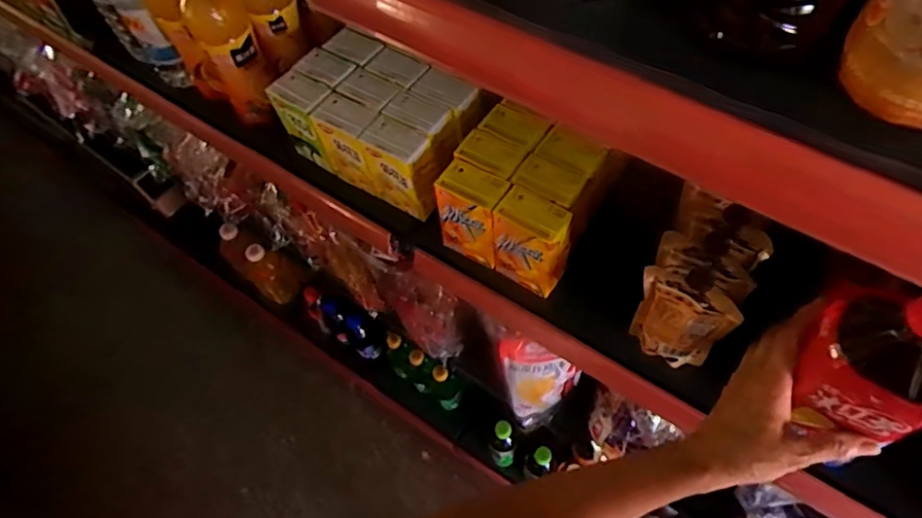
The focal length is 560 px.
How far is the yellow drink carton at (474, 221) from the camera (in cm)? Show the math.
Opposite edges: (471, 164), (472, 260)
Physical span ≈ 9.9 cm
Span in pixels = √((472 − 471)² + (260 − 164)²) = 96 px
Distance = focal length × physical span / span in pixels = 560 × 9.9 / 96 = 57.8 cm
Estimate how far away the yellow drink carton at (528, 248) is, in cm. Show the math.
Opposite edges: (549, 200), (509, 279)
Physical span ≈ 8.8 cm
Span in pixels = √((549 − 509)² + (279 − 200)²) = 89 px
Distance = focal length × physical span / span in pixels = 560 × 8.8 / 89 = 55.4 cm
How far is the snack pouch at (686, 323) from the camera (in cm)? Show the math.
Opposite edges: (643, 283), (742, 321)
Physical span ≈ 9.4 cm
Span in pixels = √((742 − 643)² + (321 − 283)²) = 106 px
Distance = focal length × physical span / span in pixels = 560 × 9.4 / 106 = 49.7 cm
